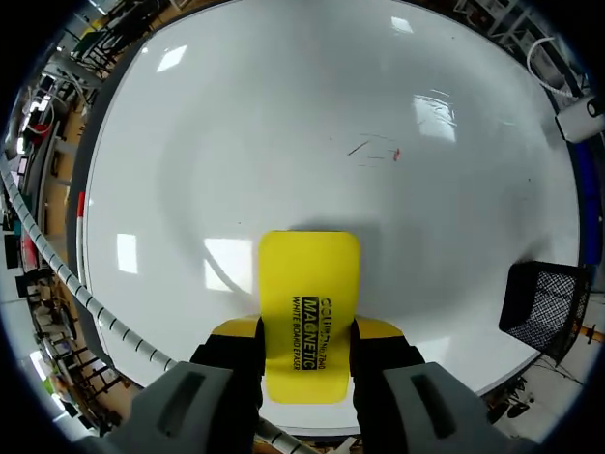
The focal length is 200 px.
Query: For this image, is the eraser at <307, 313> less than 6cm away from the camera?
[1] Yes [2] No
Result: 2
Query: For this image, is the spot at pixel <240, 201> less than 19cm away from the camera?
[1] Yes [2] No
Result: 1
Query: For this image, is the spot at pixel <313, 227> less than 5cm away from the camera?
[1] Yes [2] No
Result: 2
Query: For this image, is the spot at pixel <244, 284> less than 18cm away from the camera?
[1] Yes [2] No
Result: 1
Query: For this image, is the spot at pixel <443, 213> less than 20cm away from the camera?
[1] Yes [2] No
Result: 1
